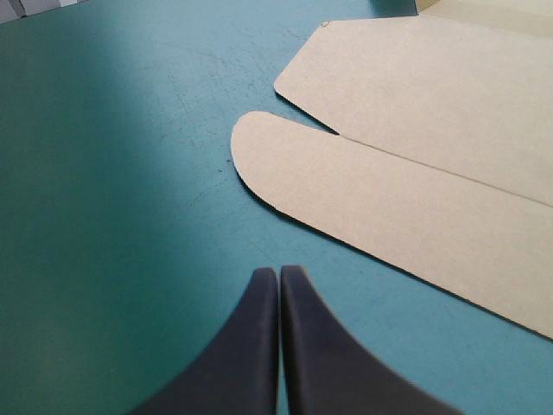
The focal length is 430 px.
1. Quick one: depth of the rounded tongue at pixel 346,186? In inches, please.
approx. 13.6in
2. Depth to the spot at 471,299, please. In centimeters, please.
approx. 27.2cm
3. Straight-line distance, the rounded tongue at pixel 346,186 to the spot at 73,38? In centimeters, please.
approx. 44.2cm
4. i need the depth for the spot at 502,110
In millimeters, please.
approx. 388mm
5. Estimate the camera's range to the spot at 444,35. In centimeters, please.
approx. 47.9cm
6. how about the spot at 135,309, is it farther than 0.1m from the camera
yes
